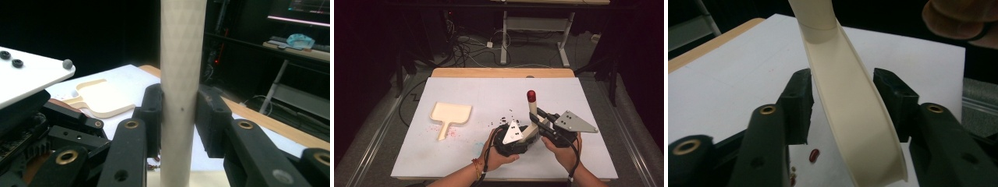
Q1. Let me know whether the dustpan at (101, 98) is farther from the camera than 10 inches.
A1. Yep.

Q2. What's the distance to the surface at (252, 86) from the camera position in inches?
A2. 67.9 inches.

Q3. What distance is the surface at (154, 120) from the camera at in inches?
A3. 3.0 inches.

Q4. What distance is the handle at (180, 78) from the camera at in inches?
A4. 3.4 inches.

